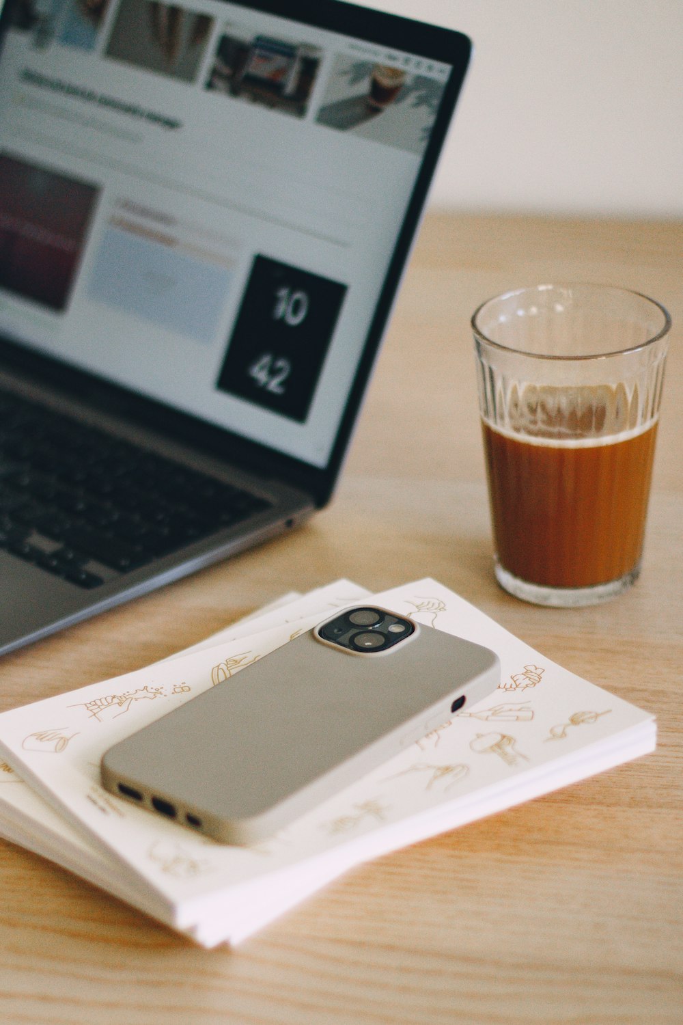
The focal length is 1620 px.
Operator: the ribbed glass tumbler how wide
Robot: 66 millimeters
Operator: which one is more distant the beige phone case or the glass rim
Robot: The glass rim
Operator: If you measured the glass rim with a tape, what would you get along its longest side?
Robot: 78 millimeters
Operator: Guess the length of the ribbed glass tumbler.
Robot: 124 millimeters
